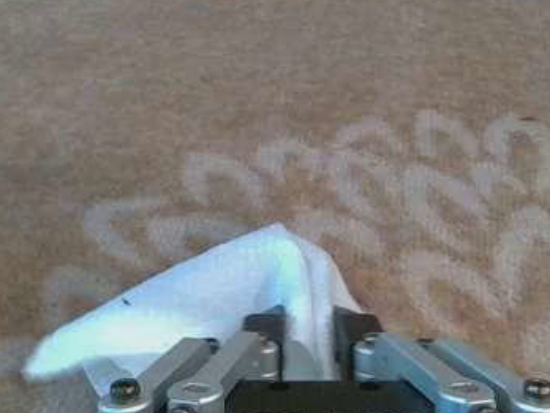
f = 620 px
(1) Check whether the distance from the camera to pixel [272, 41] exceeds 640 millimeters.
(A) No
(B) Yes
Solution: (A)
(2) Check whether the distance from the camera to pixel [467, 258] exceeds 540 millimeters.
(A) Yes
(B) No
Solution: (B)
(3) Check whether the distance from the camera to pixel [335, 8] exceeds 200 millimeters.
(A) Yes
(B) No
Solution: (A)
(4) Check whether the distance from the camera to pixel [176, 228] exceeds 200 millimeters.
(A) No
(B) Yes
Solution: (B)
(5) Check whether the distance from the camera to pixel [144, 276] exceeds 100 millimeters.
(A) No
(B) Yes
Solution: (B)
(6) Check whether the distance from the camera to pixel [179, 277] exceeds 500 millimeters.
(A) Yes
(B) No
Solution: (B)
